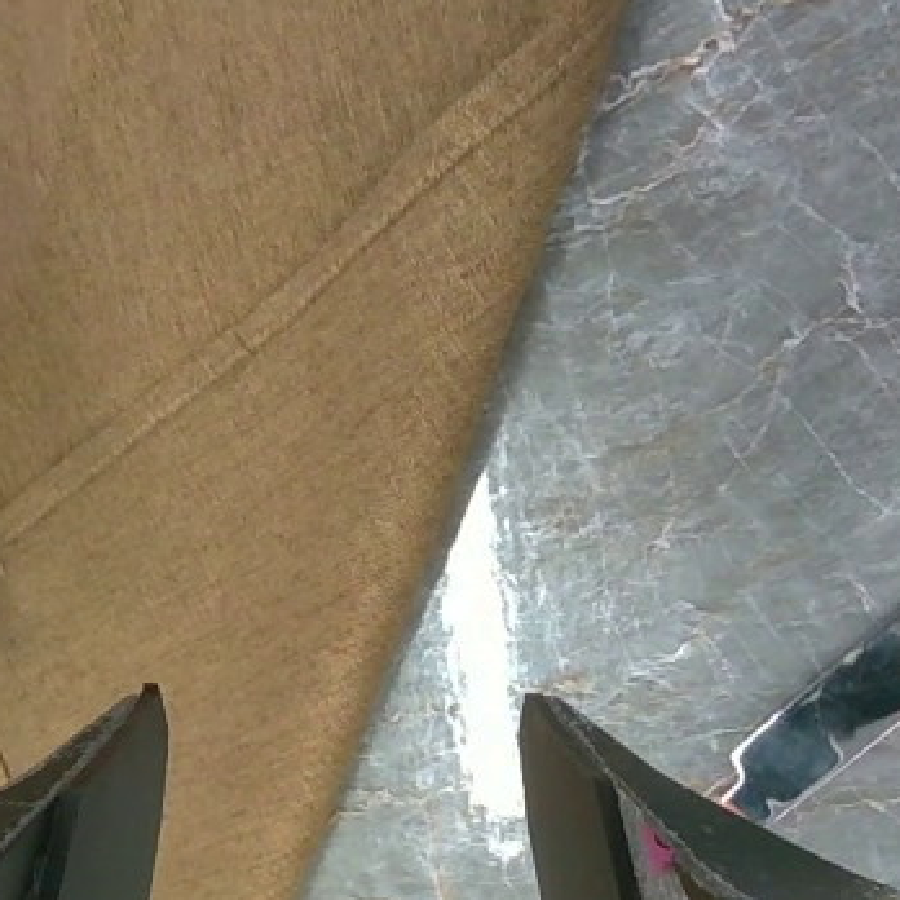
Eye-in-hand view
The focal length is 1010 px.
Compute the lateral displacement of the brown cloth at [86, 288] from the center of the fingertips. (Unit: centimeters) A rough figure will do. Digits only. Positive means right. -7
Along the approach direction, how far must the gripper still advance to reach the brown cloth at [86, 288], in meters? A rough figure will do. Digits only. 0.16
